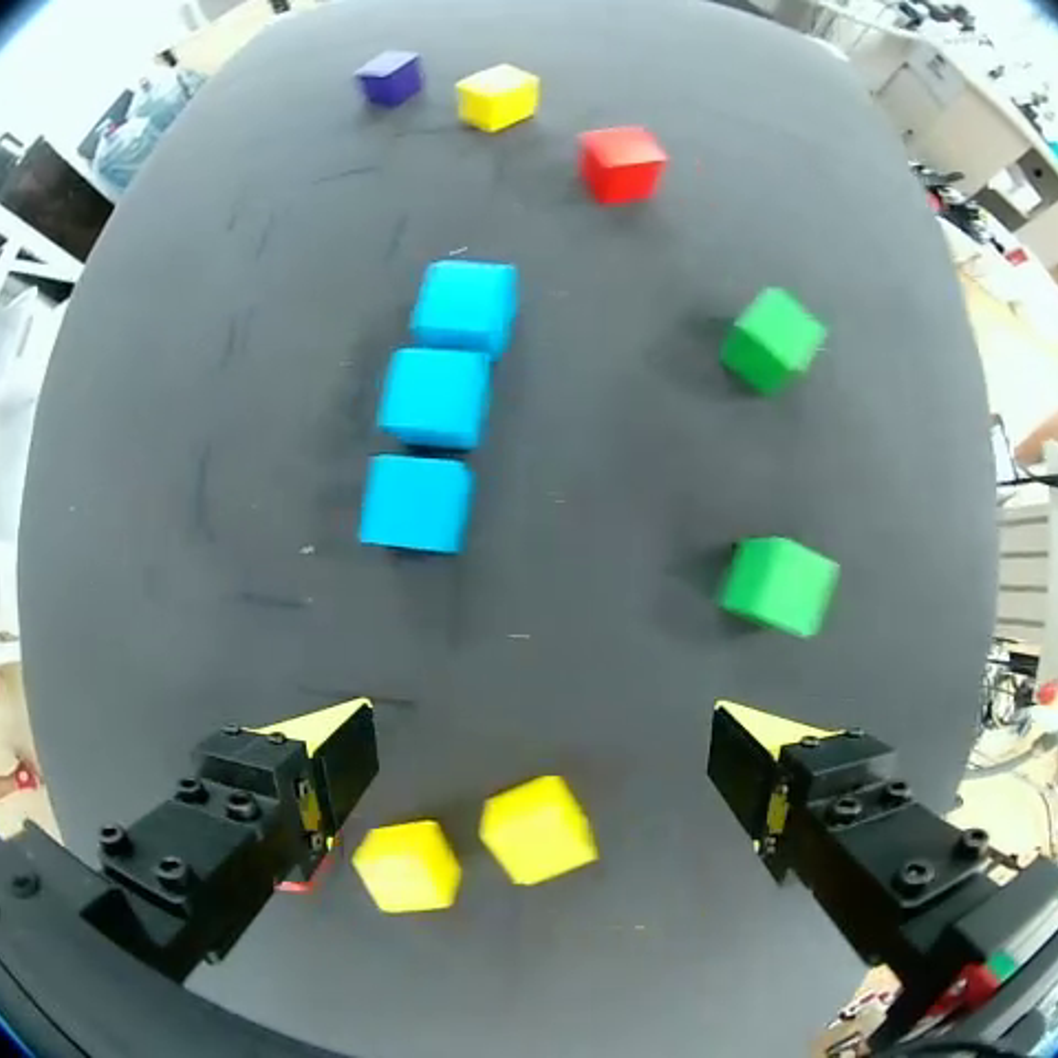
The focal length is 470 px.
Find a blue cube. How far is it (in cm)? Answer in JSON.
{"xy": [415, 497], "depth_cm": 15.0}
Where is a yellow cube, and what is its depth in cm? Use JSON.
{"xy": [536, 832], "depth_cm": 14.6}
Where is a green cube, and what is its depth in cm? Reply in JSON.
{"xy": [781, 583], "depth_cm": 15.1}
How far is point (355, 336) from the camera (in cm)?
18.1
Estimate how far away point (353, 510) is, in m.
0.178
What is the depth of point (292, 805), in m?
0.060
